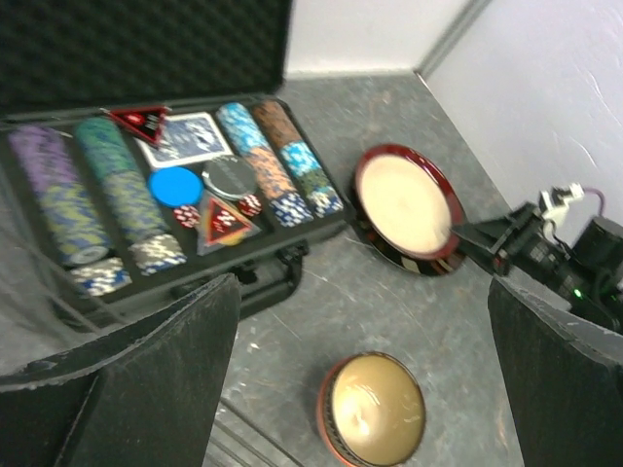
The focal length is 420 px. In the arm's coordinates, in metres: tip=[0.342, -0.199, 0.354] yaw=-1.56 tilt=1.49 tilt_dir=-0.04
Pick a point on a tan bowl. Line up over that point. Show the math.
Tan bowl: pixel (372, 404)
Going straight down, the gripper lands at: (204, 432)
Offset right in the picture ≈ 0.167 m
Offset up in the picture ≈ 0.036 m
Picture right, in the arm's axes = (cos(yaw), sin(yaw)) = (cos(-1.56), sin(-1.56)) = (0.011, -1.000)
Picture up, in the arm's axes = (-sin(yaw), cos(yaw)) = (1.000, 0.011)
Move = offset right * picture right + offset up * picture up = 0.167 * (0.011, -1.000) + 0.036 * (1.000, 0.011) = (0.038, -0.167) m
Target = tip + move = (0.342, -0.199) + (0.038, -0.167) = (0.380, -0.366) m
Distance to move = sqrt(0.038^2 + (-0.167)^2) = 0.171 m
Lined up already (within 0.02 m)? 0.171 >= 0.02, so no
